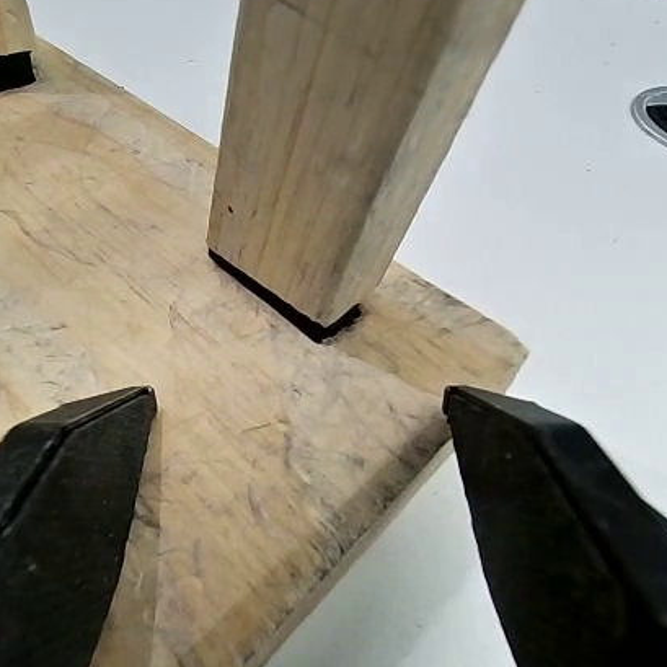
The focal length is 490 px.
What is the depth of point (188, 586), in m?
0.085
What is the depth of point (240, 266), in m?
0.117
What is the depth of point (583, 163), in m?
0.185
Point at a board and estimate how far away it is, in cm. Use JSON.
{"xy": [0, 263], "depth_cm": 12.3}
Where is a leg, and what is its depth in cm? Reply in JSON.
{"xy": [366, 48], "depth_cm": 7.0}
